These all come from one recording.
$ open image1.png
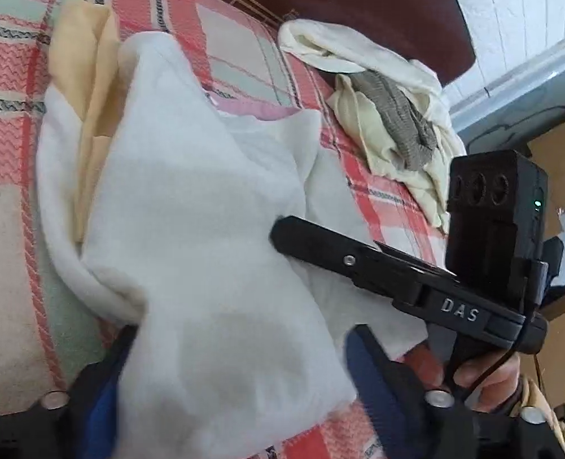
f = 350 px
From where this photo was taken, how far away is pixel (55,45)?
Roughly 10.7 cm.
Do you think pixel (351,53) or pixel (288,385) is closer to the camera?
Pixel (288,385).
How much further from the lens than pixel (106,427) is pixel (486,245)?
Roughly 11.3 cm.
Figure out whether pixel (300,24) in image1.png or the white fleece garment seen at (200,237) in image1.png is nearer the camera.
The white fleece garment seen at (200,237) in image1.png.
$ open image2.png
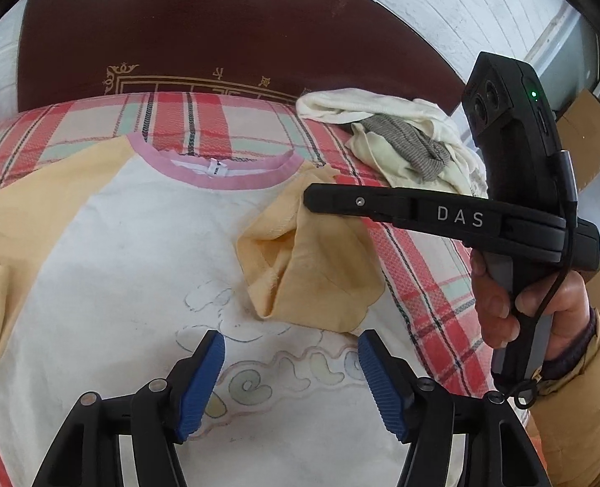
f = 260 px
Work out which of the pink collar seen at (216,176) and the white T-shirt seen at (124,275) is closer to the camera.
The white T-shirt.
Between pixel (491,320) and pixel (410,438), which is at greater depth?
Pixel (491,320).
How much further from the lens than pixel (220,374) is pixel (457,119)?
Roughly 45.8 cm.
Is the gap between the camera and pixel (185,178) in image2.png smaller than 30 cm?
Yes.
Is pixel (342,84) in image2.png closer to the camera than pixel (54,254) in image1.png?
No.
